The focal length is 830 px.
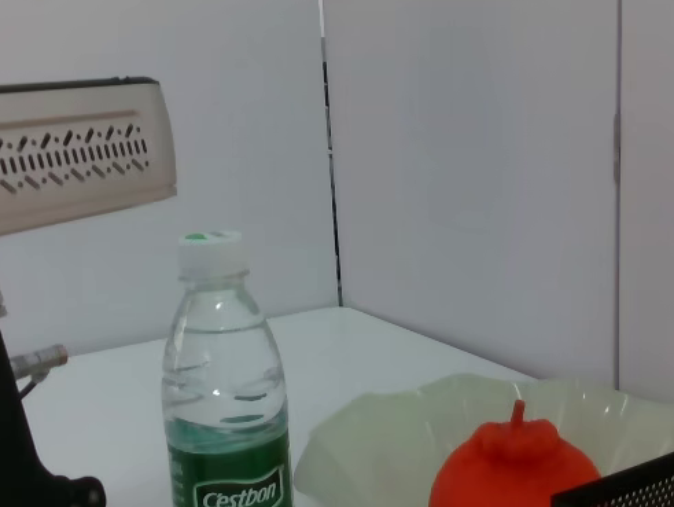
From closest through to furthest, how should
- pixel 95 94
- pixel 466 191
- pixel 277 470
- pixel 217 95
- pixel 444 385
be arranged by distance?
pixel 95 94
pixel 277 470
pixel 444 385
pixel 466 191
pixel 217 95

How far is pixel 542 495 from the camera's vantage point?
39.1 centimetres

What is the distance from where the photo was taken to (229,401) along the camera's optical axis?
380 mm

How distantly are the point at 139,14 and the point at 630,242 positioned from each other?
0.520 m

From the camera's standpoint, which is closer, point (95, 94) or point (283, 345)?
point (95, 94)

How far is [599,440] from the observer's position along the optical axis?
0.492m

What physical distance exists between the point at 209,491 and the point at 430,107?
497 mm

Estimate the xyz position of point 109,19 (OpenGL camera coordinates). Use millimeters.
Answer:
(-223, 229, -820)

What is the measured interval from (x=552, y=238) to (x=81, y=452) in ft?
1.302

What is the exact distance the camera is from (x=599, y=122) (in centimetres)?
61.5

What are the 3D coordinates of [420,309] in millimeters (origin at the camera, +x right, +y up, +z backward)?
(86, -58, -854)

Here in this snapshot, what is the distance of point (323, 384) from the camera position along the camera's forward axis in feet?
2.339

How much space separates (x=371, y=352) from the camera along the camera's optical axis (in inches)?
31.31

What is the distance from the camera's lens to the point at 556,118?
652mm

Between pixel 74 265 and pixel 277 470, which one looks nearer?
pixel 277 470

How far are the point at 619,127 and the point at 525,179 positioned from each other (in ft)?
0.344

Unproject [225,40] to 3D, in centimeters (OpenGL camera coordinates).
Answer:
(-11.7, 22.3, -87.7)

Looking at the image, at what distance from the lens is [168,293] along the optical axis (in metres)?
0.891

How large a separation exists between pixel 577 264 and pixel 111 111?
48.8 cm

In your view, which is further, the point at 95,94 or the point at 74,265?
the point at 74,265

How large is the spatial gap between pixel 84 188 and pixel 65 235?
62.9 cm

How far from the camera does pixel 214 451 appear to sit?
0.379 metres

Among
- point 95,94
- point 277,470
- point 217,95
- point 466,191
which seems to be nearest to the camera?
point 95,94
